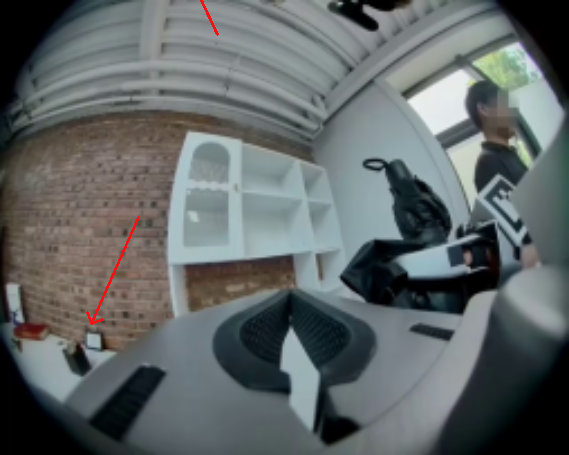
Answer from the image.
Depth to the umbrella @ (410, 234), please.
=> Approximately 13.5 cm.
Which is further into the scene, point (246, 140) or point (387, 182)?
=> I think point (246, 140).
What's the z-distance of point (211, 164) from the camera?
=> That's 55.6 cm.
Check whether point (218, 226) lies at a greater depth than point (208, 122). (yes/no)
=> no
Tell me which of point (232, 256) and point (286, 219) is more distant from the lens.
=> I'd go with point (286, 219).
